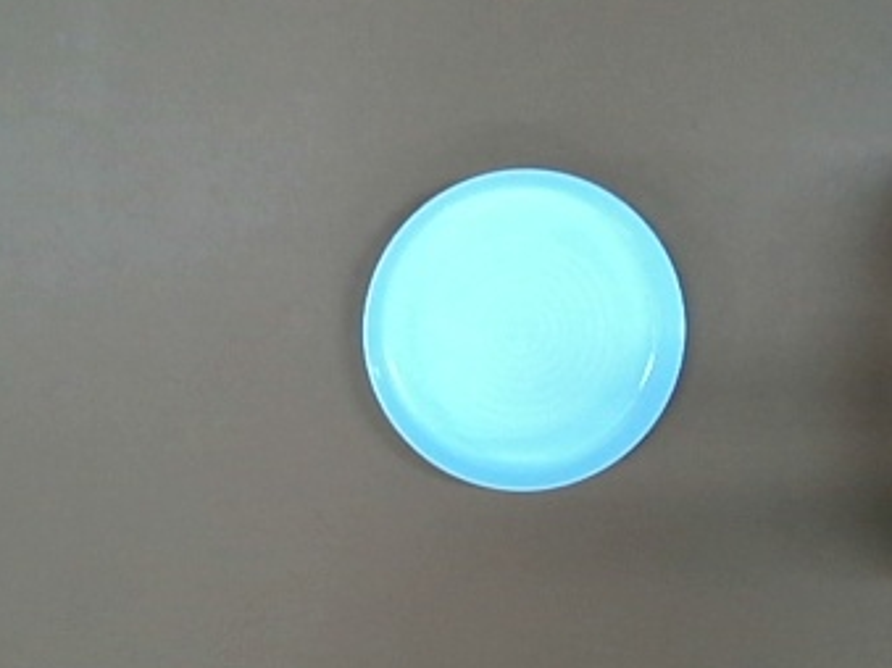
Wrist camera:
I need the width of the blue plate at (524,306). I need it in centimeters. 18.6 cm
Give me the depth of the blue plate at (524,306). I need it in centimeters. 60.0 cm
